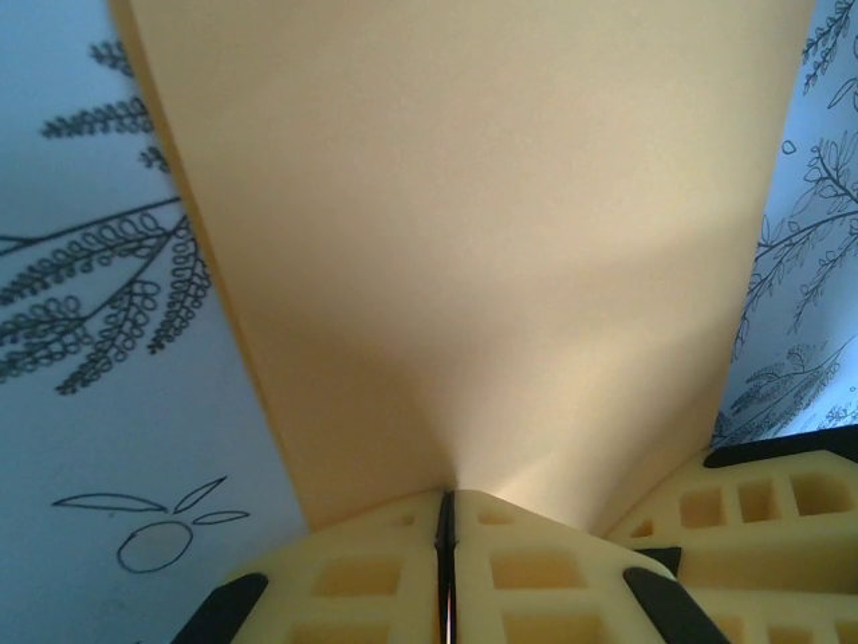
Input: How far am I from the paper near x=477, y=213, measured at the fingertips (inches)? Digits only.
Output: 2
